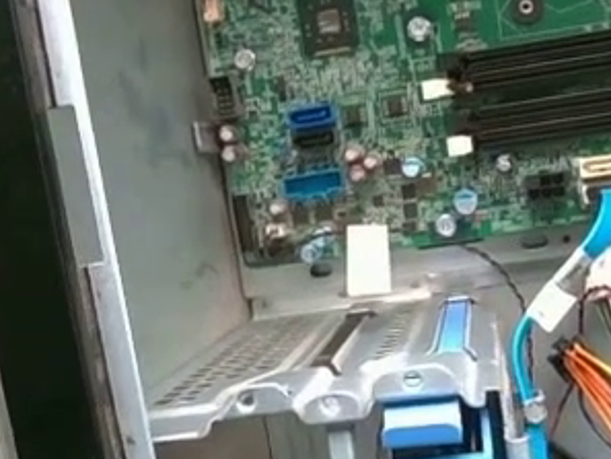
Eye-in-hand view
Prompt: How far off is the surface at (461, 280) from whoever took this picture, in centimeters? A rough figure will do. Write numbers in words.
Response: thirty-two centimetres

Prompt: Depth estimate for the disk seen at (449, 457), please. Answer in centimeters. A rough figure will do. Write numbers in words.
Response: seventeen centimetres

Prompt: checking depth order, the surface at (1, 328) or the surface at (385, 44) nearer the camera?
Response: the surface at (1, 328)

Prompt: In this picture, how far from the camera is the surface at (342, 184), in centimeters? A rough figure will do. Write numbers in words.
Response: thirty-one centimetres

